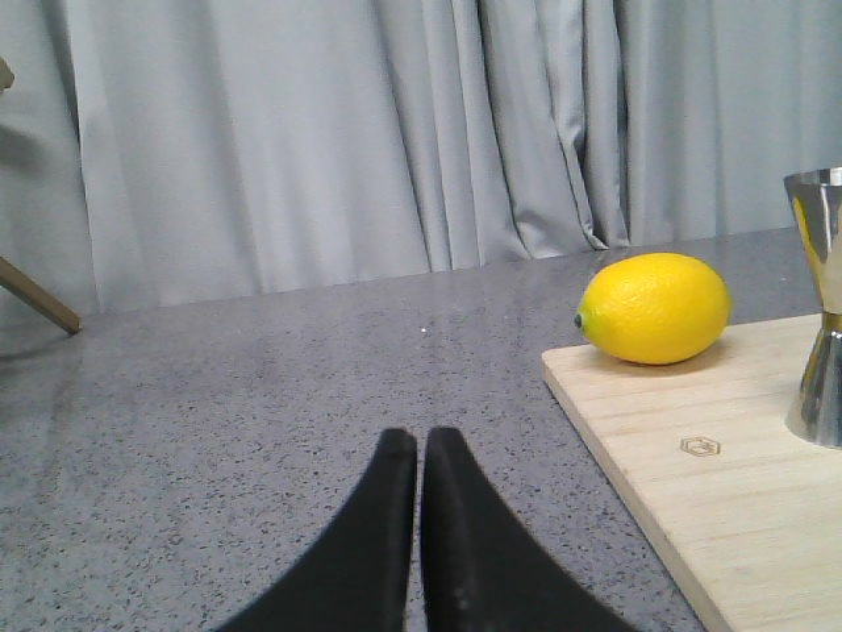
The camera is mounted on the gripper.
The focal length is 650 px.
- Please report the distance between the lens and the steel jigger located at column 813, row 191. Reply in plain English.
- The steel jigger located at column 813, row 191 appears at a camera distance of 0.269 metres.
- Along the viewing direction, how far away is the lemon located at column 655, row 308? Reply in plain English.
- The range from the camera to the lemon located at column 655, row 308 is 0.356 metres.
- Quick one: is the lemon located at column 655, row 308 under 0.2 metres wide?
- Yes
